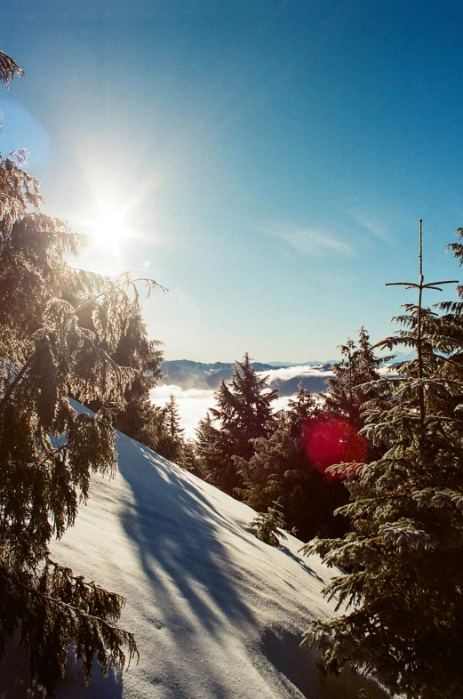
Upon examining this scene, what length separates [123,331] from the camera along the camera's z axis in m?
3.75

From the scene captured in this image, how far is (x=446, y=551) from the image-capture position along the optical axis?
4.33 metres

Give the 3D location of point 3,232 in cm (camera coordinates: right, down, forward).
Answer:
(-187, -96, 293)

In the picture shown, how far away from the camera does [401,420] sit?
4.93 m

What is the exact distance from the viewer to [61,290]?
10.9 ft

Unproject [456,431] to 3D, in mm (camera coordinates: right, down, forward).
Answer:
(3117, 1140, 4930)

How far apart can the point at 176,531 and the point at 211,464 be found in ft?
72.7

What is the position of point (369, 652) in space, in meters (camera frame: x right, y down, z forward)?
(1.51, 3.31, 3.89)

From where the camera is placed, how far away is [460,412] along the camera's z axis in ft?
22.2

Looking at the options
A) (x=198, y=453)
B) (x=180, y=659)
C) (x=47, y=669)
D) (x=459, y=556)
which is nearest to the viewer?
(x=47, y=669)

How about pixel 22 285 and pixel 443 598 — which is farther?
pixel 443 598

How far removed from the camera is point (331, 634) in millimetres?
4199

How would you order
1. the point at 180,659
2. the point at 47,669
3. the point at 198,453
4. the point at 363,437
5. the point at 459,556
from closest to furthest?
the point at 47,669, the point at 180,659, the point at 459,556, the point at 363,437, the point at 198,453

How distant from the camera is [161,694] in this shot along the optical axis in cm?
316

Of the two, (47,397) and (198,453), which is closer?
(47,397)

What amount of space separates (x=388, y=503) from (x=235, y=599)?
8.45 ft

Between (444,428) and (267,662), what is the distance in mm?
3932

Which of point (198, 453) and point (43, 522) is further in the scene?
point (198, 453)

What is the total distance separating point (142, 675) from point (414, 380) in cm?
474

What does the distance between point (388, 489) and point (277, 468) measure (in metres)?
15.3

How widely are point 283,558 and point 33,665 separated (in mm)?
7386

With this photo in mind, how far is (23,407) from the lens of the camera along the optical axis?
280 cm

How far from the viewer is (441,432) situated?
488 centimetres
